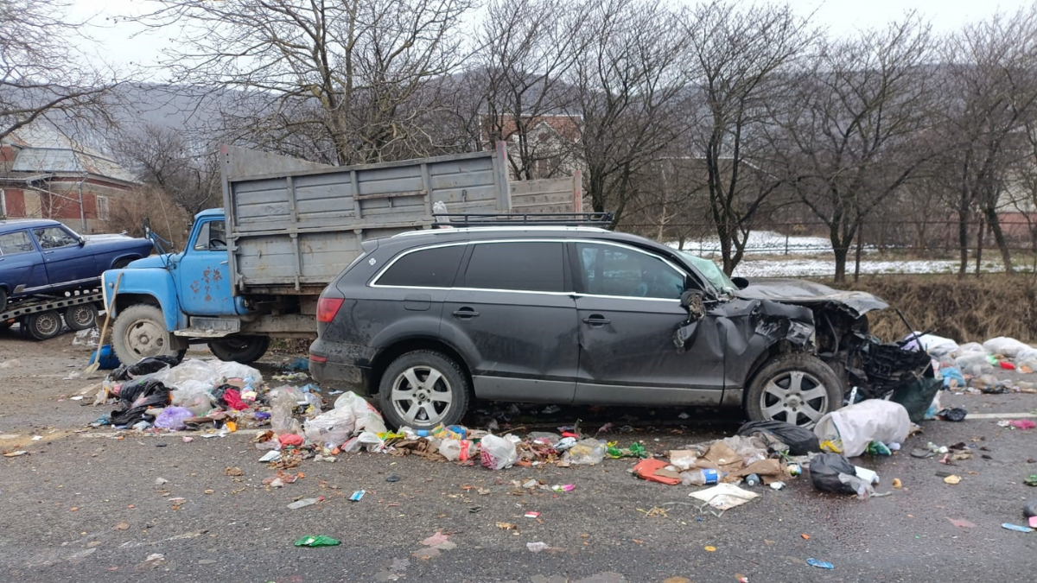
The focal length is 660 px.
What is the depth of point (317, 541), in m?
3.703
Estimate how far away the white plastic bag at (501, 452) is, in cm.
492.6
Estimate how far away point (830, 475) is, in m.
4.430
